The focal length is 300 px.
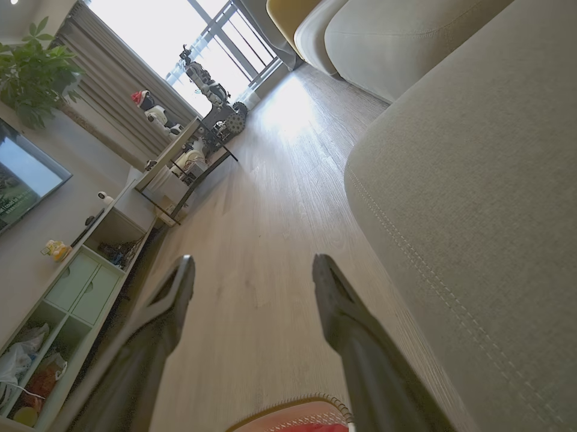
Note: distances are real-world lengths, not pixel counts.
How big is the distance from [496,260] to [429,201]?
8.5 centimetres

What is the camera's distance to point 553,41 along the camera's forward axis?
0.955 ft

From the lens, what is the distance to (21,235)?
69.93 inches

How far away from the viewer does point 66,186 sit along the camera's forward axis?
2.313m

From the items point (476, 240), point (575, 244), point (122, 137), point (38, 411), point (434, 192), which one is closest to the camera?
point (575, 244)

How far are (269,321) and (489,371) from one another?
748 millimetres

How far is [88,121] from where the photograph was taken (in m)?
2.777

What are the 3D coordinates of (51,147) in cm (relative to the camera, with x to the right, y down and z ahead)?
(-214.4, -62.7, 244.5)

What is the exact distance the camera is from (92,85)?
3257mm

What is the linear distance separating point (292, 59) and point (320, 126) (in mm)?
2082

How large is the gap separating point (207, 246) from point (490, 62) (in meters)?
1.519

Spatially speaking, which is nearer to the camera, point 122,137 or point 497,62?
point 497,62

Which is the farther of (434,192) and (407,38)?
(407,38)

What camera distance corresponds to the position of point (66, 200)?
7.321ft

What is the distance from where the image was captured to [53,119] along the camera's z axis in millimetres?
2666

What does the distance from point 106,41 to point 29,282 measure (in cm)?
292.0

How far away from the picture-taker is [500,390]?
18.5 cm

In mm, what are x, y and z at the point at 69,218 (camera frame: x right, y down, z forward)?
(-1732, 18, 2160)

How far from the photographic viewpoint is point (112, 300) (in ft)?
5.579

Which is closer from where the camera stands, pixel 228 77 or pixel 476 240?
pixel 476 240

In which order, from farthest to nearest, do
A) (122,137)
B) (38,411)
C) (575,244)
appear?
(122,137) → (38,411) → (575,244)

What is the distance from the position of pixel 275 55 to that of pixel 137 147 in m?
2.013

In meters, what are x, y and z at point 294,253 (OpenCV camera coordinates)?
(0.019, 0.129, 1.032)
